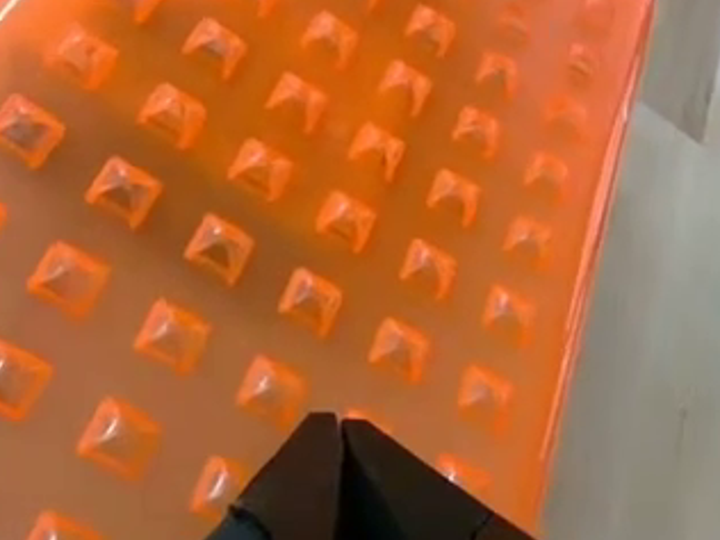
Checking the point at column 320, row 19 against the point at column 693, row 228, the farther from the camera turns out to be the point at column 693, row 228.
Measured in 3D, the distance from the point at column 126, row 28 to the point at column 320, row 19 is 42 millimetres.
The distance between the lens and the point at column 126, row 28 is 140 millimetres.
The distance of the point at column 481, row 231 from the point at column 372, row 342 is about 39 millimetres.
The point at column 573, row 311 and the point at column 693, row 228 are 113 millimetres apart.
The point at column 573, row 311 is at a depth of 168 millimetres.
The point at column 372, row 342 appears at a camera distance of 143 millimetres.
